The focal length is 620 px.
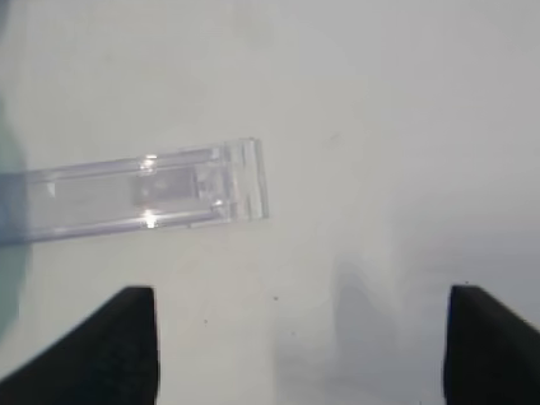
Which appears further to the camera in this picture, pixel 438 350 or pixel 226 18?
pixel 226 18

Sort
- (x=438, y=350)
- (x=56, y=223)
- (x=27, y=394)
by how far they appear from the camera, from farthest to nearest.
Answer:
1. (x=56, y=223)
2. (x=438, y=350)
3. (x=27, y=394)

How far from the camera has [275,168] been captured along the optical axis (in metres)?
0.298

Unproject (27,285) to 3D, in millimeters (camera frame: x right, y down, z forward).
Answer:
(-112, 39, 296)

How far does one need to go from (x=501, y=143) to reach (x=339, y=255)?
9.5 cm

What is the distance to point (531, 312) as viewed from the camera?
0.279m

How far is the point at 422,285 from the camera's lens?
28.4 cm

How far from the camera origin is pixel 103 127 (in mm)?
307

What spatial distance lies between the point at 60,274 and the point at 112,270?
24 mm

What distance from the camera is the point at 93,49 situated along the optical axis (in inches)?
12.37

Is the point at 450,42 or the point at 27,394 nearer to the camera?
the point at 27,394

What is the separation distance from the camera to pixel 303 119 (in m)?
0.301

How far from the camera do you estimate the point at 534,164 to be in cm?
29.1

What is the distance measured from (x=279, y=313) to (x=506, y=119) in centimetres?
14.3

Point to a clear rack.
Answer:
(122,196)

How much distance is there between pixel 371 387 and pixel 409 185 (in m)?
0.095

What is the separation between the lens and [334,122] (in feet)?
0.985

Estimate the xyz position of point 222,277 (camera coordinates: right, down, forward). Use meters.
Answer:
(-0.022, 0.035, 0.291)
